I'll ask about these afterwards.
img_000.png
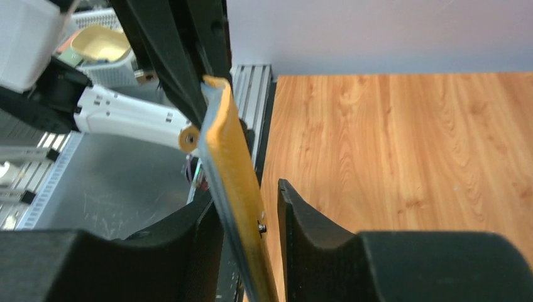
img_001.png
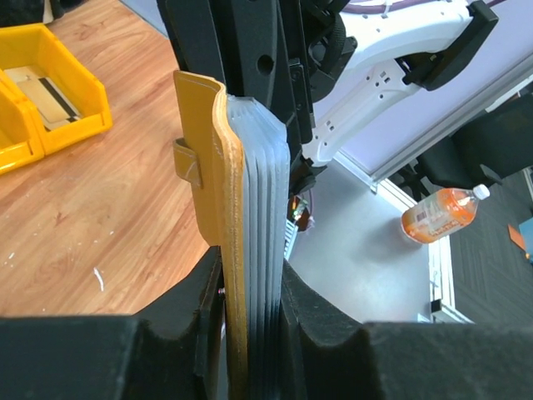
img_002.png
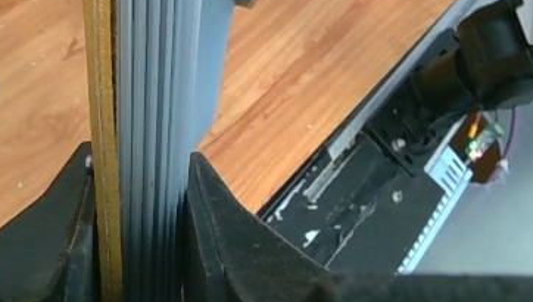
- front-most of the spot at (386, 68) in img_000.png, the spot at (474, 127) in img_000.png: the spot at (474, 127) in img_000.png
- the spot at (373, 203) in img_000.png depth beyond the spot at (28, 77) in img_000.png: 0.17m
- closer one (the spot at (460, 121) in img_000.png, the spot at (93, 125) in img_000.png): the spot at (93, 125) in img_000.png
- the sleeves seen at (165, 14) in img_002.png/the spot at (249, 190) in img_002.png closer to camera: the sleeves seen at (165, 14) in img_002.png
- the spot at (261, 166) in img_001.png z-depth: 0.08m
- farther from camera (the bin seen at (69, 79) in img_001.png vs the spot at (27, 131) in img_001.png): the bin seen at (69, 79) in img_001.png
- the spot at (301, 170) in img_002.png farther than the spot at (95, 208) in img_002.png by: 0.48m
